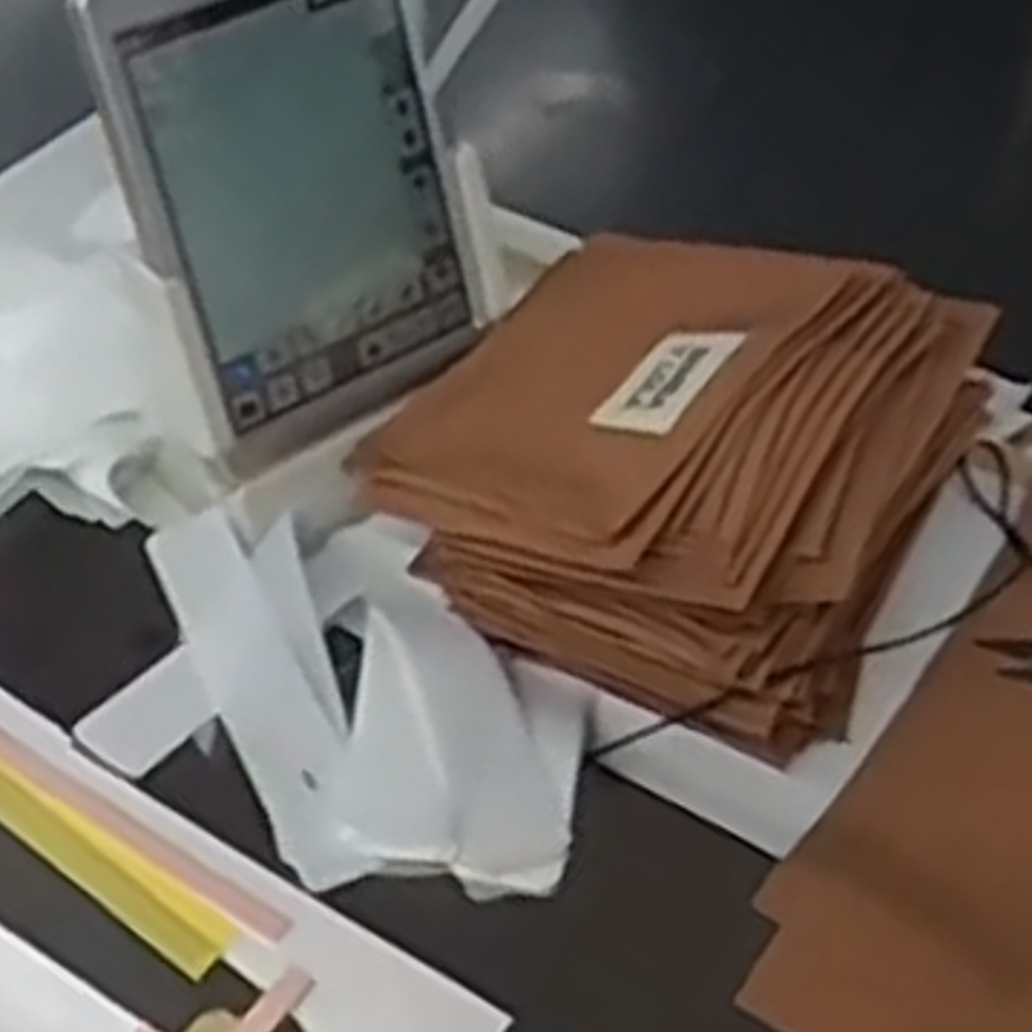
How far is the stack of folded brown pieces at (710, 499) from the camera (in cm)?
74.8
